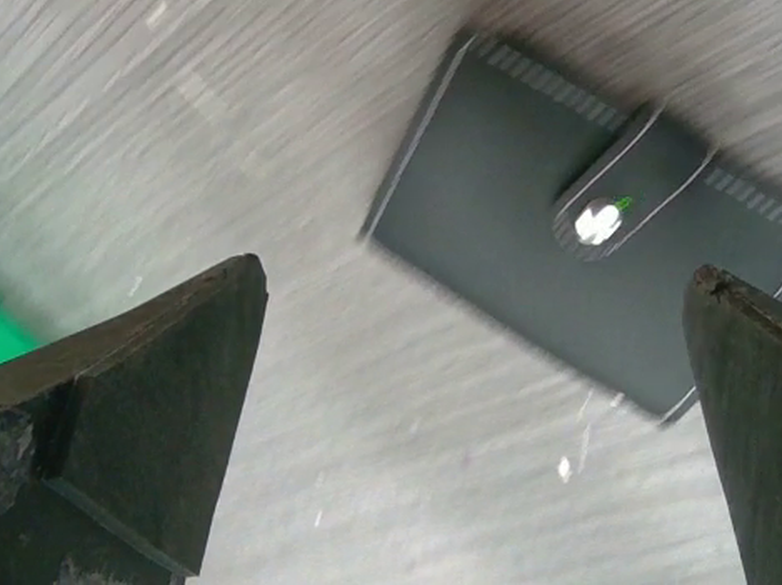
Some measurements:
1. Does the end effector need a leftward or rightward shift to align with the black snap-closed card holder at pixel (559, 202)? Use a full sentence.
To bring the tool in line with the black snap-closed card holder at pixel (559, 202), nudge it right.
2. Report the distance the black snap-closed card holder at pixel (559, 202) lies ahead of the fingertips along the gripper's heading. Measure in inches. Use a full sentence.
The fingertips would draw level with the black snap-closed card holder at pixel (559, 202) after a forward move of 1.4in.
